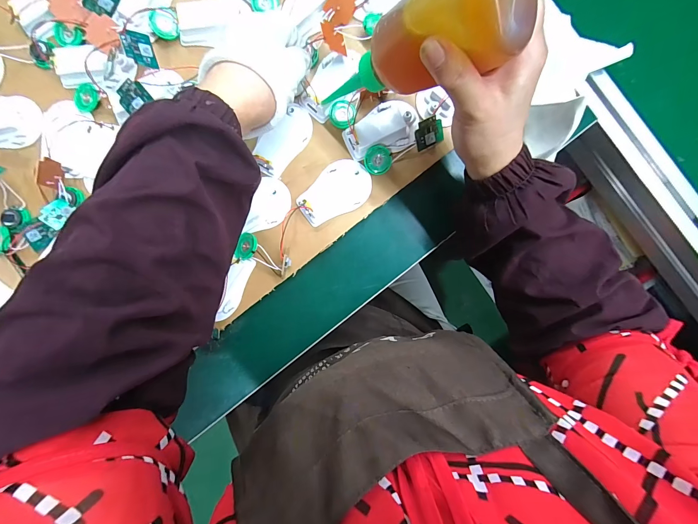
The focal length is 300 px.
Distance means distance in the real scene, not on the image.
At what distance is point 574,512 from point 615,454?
0.049m

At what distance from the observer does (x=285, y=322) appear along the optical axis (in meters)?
0.330

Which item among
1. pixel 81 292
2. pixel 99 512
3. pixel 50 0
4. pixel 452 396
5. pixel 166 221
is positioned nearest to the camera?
pixel 99 512

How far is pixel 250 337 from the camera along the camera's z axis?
0.330 m

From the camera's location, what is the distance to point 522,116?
0.708ft

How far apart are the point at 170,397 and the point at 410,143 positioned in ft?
1.026

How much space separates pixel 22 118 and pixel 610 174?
65.1cm

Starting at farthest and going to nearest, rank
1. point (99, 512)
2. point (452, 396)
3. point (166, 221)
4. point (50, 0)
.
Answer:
point (50, 0) → point (452, 396) → point (166, 221) → point (99, 512)

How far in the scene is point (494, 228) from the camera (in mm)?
250

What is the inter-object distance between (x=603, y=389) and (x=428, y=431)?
0.152 m

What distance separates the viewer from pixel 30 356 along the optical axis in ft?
0.479

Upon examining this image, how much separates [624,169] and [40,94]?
654 mm

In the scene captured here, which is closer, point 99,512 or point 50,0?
point 99,512

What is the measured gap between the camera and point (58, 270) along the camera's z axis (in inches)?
6.24

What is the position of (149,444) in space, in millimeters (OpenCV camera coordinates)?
(-113, 103, 171)

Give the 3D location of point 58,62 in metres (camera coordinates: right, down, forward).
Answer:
(-0.294, -0.202, 0.304)

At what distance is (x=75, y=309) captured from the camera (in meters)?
0.155

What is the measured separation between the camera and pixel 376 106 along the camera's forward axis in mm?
322

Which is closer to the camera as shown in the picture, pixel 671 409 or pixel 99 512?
pixel 99 512

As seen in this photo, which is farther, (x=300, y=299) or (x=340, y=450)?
(x=300, y=299)

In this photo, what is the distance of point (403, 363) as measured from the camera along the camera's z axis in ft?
0.782

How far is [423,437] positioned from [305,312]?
0.598 ft

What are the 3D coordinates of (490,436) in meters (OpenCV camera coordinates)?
(0.089, 0.110, 0.190)
